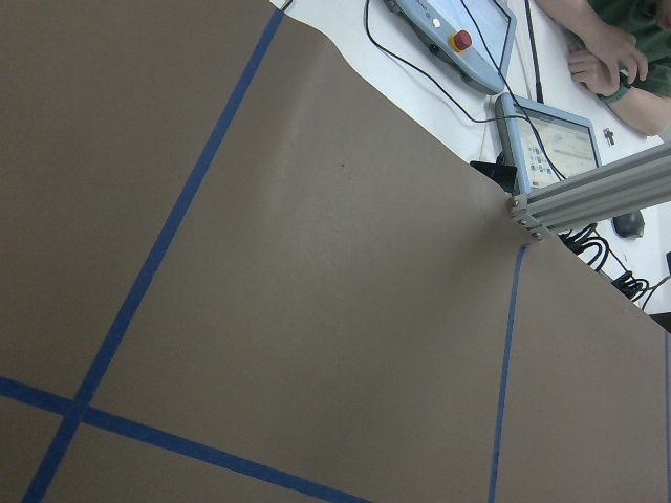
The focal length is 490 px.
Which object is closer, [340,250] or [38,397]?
[38,397]

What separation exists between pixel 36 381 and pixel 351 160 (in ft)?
1.074

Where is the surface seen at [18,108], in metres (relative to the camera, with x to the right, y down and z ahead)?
(-0.213, -0.098, 0.325)

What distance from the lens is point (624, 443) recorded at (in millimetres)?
667

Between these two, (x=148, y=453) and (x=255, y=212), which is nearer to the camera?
(x=148, y=453)

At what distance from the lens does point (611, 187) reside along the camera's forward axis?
527 millimetres

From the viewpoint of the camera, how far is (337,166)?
47.8cm

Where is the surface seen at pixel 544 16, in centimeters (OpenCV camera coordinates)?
(45.9, -52.5, 107.1)

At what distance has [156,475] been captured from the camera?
12.68 inches

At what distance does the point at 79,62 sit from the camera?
35.6cm

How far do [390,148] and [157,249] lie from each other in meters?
0.279

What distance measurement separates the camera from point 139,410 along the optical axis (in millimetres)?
326

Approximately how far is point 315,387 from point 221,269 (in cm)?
12.5

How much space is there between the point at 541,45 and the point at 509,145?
360mm

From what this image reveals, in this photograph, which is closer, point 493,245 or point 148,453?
point 148,453

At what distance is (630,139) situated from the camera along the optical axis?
1.194 m

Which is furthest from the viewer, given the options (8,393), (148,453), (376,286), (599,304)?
(599,304)

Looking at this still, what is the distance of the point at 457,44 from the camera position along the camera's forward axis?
2.537ft

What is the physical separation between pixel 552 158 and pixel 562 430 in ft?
1.636

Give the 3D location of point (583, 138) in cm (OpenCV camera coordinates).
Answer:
(49.3, -23.1, 97.1)

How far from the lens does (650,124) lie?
46.96 inches

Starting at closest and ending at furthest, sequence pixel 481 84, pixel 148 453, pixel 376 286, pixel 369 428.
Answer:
pixel 148 453 → pixel 369 428 → pixel 376 286 → pixel 481 84

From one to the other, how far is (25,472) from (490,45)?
0.876 metres
